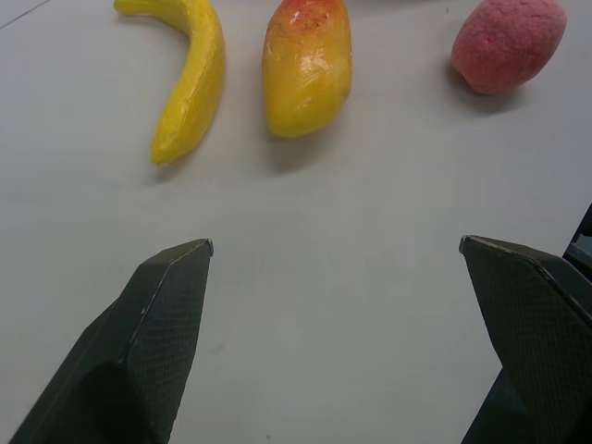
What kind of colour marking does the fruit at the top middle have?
Yellow-orange with a red blush
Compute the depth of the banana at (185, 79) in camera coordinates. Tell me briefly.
Depth: 0.219 metres.
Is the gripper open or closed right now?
It's open
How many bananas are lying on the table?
There is one banana.
